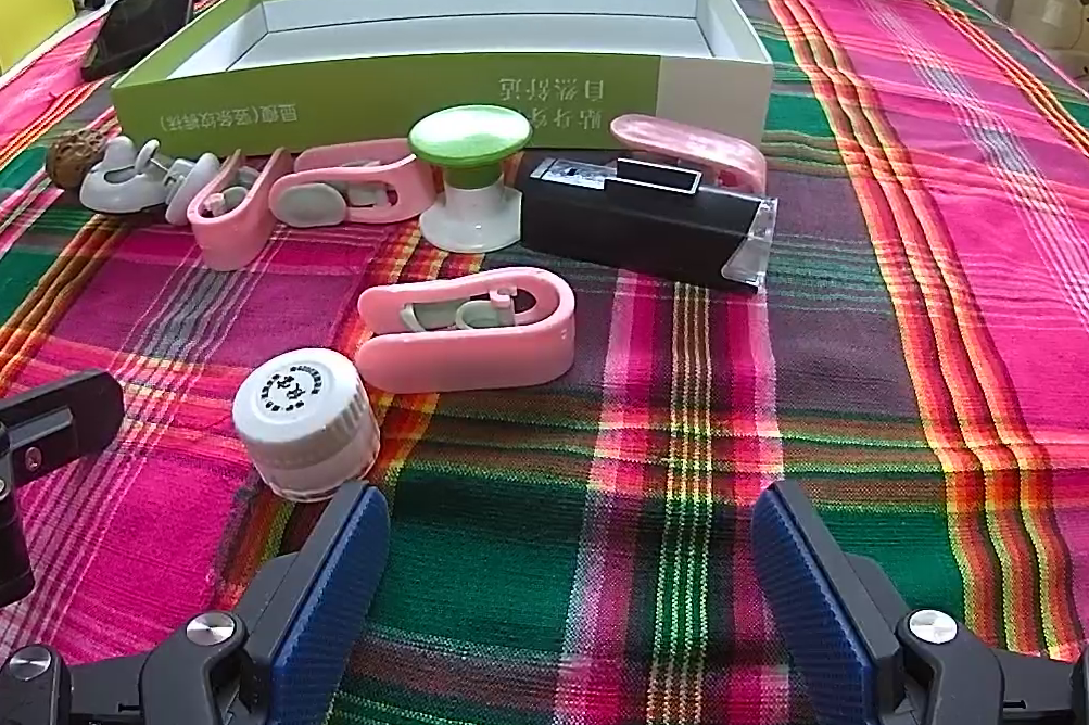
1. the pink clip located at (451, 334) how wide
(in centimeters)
2.5cm
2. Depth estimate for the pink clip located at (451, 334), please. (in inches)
5.3in
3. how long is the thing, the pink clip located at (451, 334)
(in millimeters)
42mm
